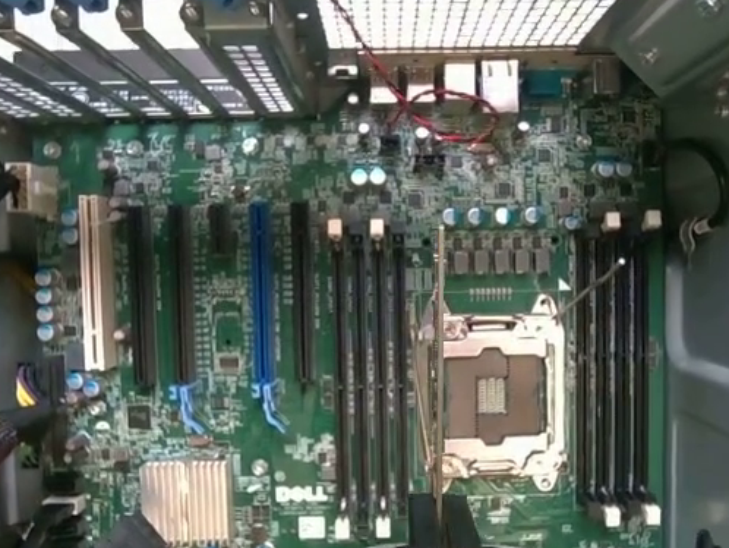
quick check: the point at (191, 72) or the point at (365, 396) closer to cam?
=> point at (191, 72)
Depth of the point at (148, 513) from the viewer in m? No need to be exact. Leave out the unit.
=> 0.30
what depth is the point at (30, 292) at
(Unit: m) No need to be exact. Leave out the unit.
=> 0.30
